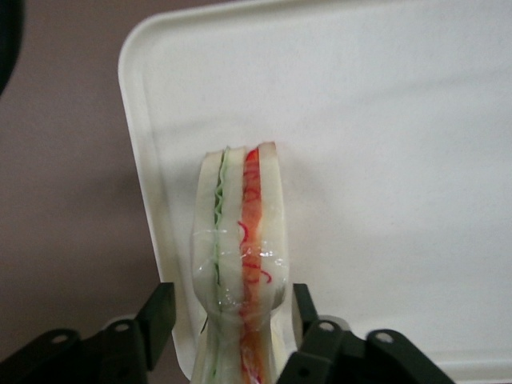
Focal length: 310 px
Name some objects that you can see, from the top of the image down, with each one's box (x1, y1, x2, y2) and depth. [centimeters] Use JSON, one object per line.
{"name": "white tray", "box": [119, 0, 512, 382], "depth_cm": 19.4}
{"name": "wrapped sandwich", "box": [191, 142, 288, 384], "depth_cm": 14.3}

